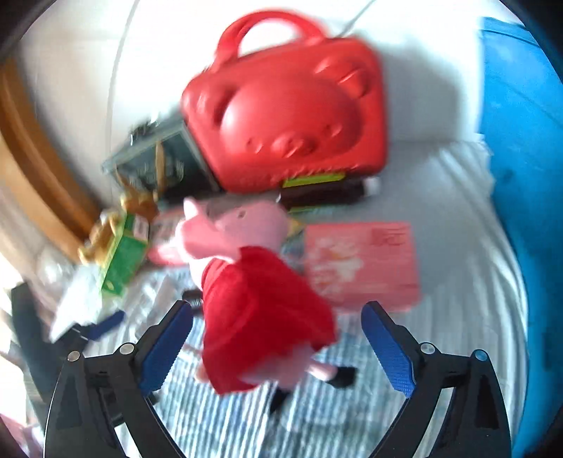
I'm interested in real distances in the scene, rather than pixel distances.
The distance from point (x=372, y=406) to point (x=440, y=299) is 0.141 meters.
Point (x=399, y=364) is at a depth of 0.067 meters.
From the lens, point (x=330, y=255) is about 0.211 meters away.
From the viewpoint of this photo, point (x=358, y=344) is 0.198 meters away.
